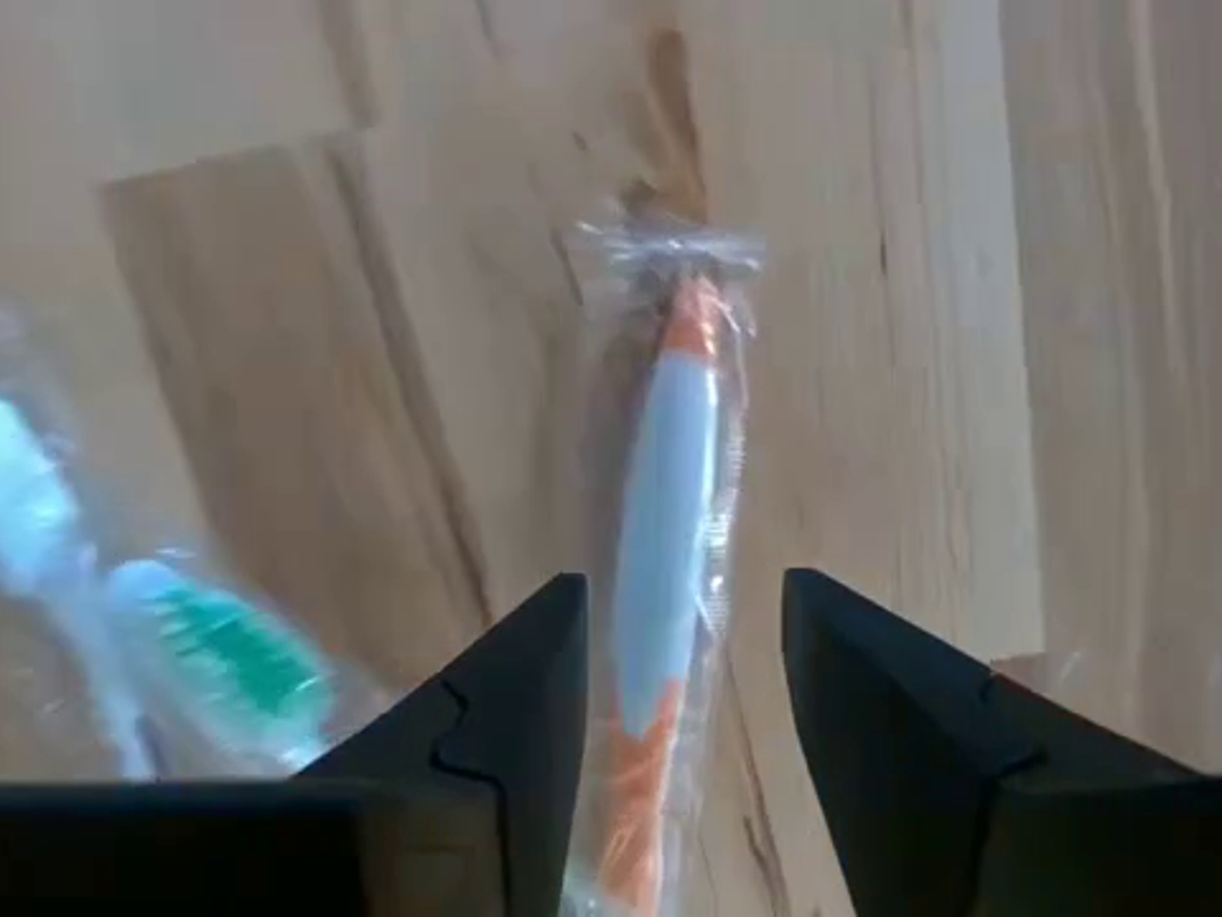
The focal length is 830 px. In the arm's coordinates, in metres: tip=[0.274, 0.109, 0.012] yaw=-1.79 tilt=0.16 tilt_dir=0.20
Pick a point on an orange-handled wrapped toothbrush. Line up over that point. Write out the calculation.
Orange-handled wrapped toothbrush: pixel (663, 510)
Where the gripper would land: (697, 555)
Error right in the picture ≈ -0.005 m
Error up in the picture ≈ 0.006 m
Picture right, in the arm's axes = (cos(yaw), sin(yaw)) = (cos(-1.79), sin(-1.79)) = (-0.217, -0.976)
Picture up, in the arm's axes = (-sin(yaw), cos(yaw)) = (0.976, -0.217)
Move = error right * picture right + error up * picture up = -0.005 * (-0.217, -0.976) + 0.006 * (0.976, -0.217) = (0.007, 0.004) m
Target = tip + move = (0.274, 0.109) + (0.007, 0.004) = (0.281, 0.113) m
Length of the move = sqrt(0.007^2 + 0.004^2) = 0.008 m
Already lined up (within 0.02 m)? 0.008 < 0.02, so yes
